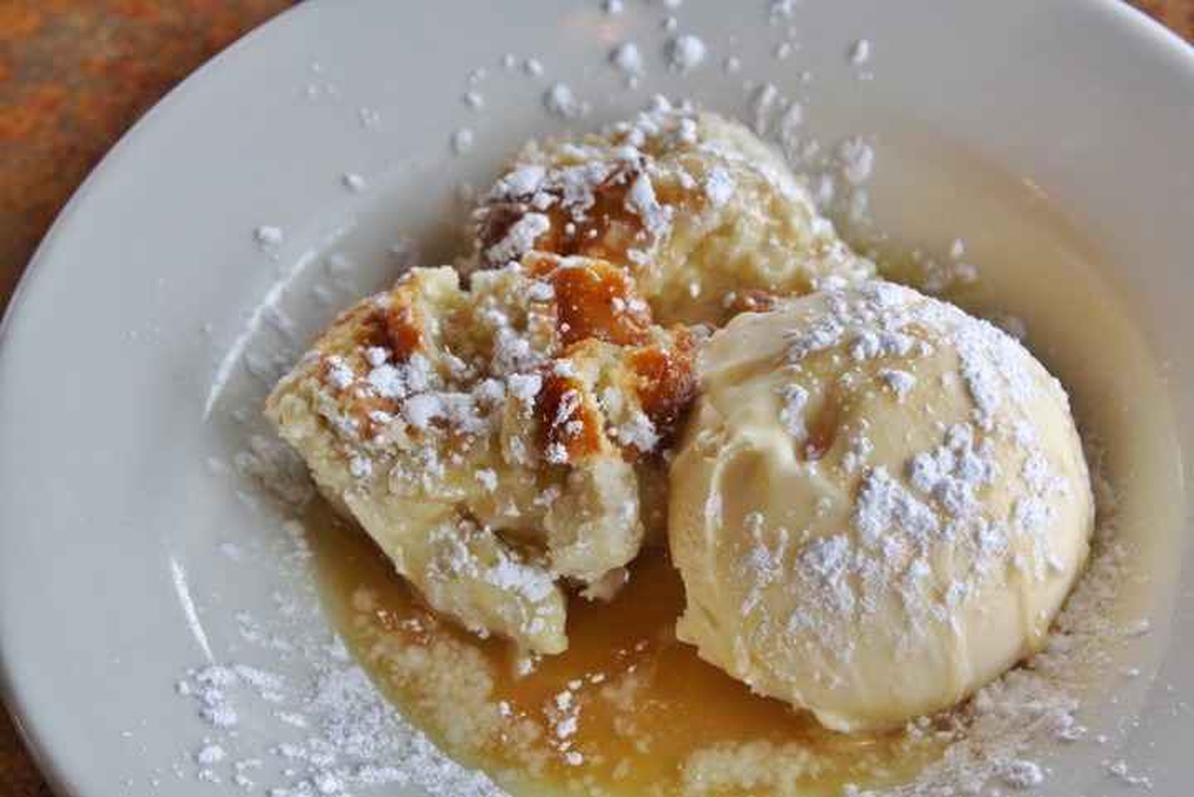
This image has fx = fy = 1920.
the scoop of vanilla ice cream near <874, 504> broader than 10 cm

no

What's the depth to the scoop of vanilla ice cream near <874, 504>?

27.5 cm

